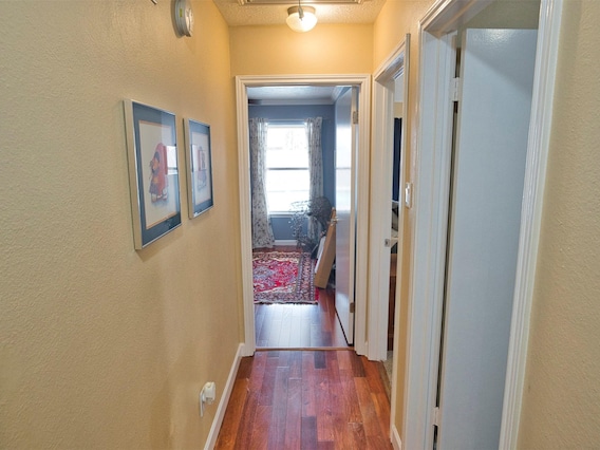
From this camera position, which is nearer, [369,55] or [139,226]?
[139,226]

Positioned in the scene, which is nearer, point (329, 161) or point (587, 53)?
point (587, 53)

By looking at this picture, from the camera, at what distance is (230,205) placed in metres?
2.63

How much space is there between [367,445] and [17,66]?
2.19m

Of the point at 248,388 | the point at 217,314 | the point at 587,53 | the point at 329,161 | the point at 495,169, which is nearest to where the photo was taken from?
the point at 587,53

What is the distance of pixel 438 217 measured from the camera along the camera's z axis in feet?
5.24

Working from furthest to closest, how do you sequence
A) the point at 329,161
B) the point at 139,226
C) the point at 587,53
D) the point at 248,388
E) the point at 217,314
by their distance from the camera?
the point at 329,161
the point at 248,388
the point at 217,314
the point at 139,226
the point at 587,53

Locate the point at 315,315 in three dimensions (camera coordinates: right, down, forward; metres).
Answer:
(0.15, 0.87, 3.68)

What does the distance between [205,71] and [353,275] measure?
1764 mm

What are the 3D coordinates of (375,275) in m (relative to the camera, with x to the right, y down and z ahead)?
(0.53, 0.35, 2.68)

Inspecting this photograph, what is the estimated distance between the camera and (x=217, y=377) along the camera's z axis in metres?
2.15

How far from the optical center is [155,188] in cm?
125

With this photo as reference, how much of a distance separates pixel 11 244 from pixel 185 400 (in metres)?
1.15

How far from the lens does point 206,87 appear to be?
1.96 m

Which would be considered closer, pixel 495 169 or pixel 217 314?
pixel 495 169

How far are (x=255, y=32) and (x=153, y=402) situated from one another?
2.28m

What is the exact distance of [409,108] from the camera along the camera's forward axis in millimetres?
1756

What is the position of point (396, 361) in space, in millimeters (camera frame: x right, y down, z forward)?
(505, 714, 1984)

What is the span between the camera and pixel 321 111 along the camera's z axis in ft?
19.7

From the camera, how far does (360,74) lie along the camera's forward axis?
2572mm

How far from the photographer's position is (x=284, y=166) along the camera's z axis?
618cm

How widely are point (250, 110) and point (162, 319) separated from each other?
519 centimetres

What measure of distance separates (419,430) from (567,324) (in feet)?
4.29
